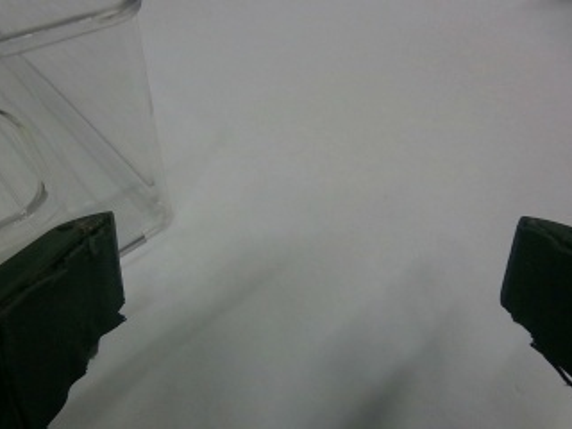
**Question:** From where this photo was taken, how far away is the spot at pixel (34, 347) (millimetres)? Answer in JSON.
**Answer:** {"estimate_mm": 60}

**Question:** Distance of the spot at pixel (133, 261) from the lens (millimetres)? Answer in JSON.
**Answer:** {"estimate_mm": 132}

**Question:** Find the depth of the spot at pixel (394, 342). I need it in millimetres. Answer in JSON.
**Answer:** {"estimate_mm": 126}

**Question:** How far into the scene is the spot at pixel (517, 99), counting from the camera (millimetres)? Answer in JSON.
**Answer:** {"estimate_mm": 222}

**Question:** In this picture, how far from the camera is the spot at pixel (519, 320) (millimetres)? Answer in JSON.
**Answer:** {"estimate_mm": 84}

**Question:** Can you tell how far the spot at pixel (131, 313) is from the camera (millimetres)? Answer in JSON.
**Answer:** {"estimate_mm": 121}

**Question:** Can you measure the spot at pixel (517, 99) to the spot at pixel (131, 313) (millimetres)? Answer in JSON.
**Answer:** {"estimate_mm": 228}

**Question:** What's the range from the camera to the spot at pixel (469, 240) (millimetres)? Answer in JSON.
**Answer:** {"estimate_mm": 156}

